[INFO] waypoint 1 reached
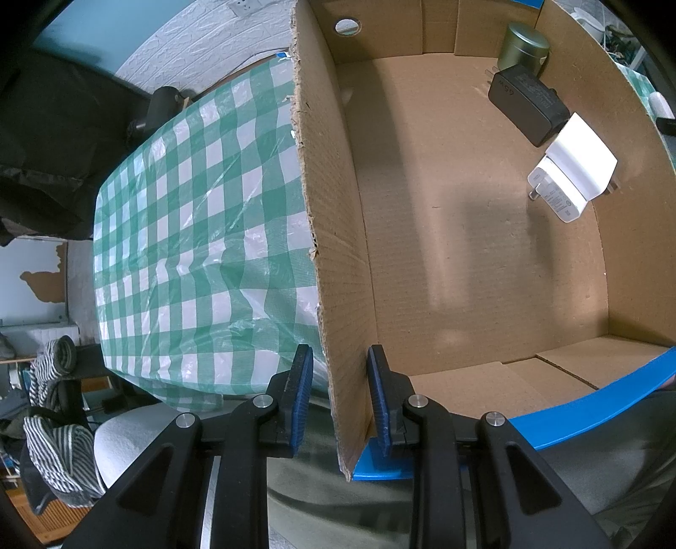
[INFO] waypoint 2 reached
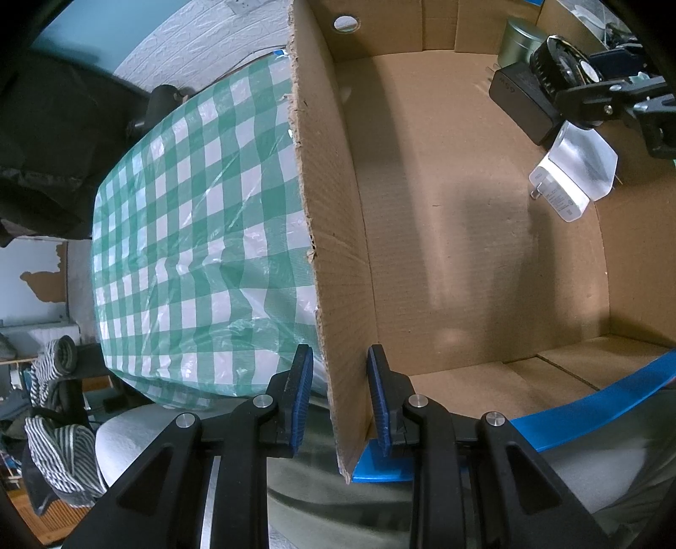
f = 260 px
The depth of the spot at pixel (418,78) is 17.6 centimetres.
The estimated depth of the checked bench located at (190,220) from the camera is 29.5 centimetres.
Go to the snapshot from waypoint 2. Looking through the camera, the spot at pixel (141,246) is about 33.5 centimetres away.
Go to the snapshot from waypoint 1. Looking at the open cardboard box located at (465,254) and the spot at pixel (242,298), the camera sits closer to the open cardboard box located at (465,254).
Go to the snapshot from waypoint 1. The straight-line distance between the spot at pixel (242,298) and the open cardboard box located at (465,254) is 21.7 centimetres.
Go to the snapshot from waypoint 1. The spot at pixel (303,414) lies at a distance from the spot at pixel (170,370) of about 30.3 centimetres.
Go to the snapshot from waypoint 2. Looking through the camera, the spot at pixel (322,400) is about 18.9 centimetres away.
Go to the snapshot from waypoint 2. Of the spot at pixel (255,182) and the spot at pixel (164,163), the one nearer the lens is the spot at pixel (255,182).
